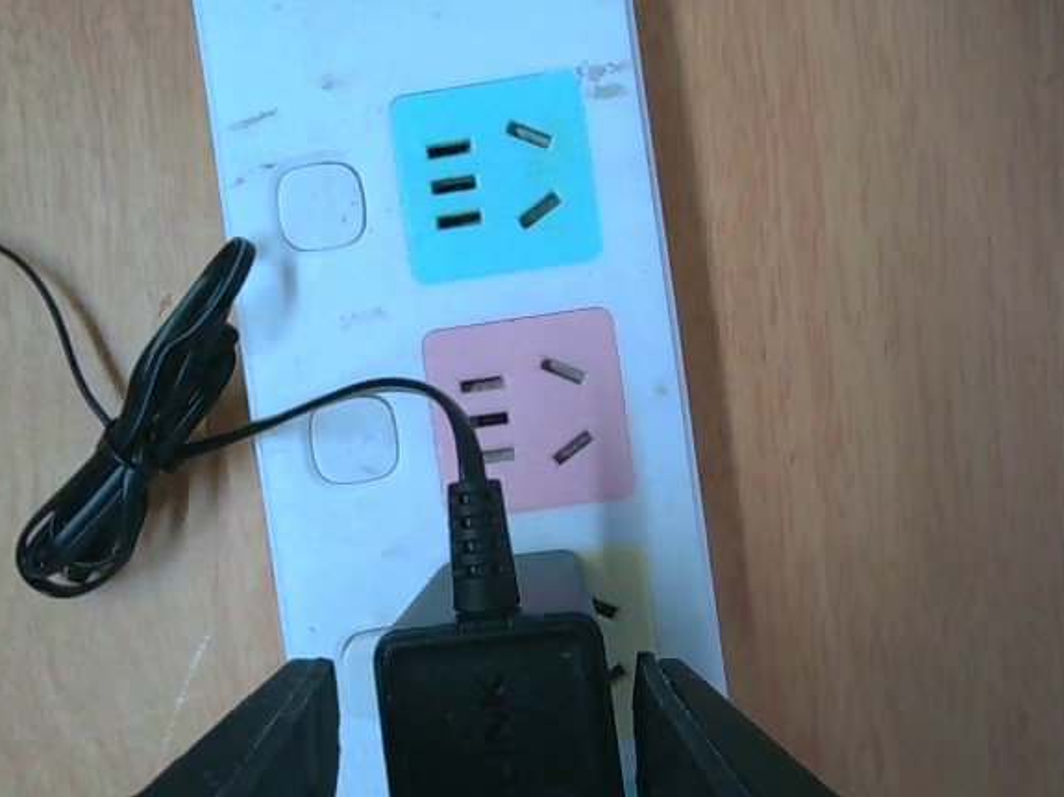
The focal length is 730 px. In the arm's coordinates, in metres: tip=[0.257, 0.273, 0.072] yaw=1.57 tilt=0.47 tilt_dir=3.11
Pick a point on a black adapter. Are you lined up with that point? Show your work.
Black adapter: pixel (494, 707)
Where the gripper would land: (484, 696)
Offset right in the image ≈ 0.001 m
Offset up in the image ≈ 0.004 m
Image right, in the arm's axes = (cos(yaw), sin(yaw)) = (cos(1.57), sin(1.57)) = (0.001, 1.000)
Image up, in the arm's axes = (-sin(yaw), cos(yaw)) = (-1.000, 0.001)
Move = offset right × image right + offset up × image up = 0.001 × (0.001, 1.000) + 0.004 × (-1.000, 0.001) = (-0.004, 0.001) m
Target = tip + move = (0.257, 0.273) + (-0.004, 0.001) = (0.253, 0.274) m
Distance to move = √((-0.004)² + 0.001²) = 0.004 m
Lined up (within 0.02 m)? 0.004 < 0.02, so yes
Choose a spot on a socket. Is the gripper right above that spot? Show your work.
Socket: pixel (491, 156)
Where the gripper would land: (484, 696)
Offset right in the image ≈ 0.001 m
Offset up in the image ≈ 0.084 m
Image right, in the arm's axes = (cos(yaw), sin(yaw)) = (cos(1.57), sin(1.57)) = (0.001, 1.000)
Image up, in the arm's axes = (-sin(yaw), cos(yaw)) = (-1.000, 0.001)
Move = offset right × image right + offset up × image up = 0.001 × (0.001, 1.000) + 0.084 × (-1.000, 0.001) = (-0.084, 0.001) m
Target = tip + move = (0.257, 0.273) + (-0.084, 0.001) = (0.173, 0.274) m
Distance to move = √((-0.084)² + 0.001²) = 0.084 m
Lined up (within 0.02 m)? 0.084 ≥ 0.02, so no
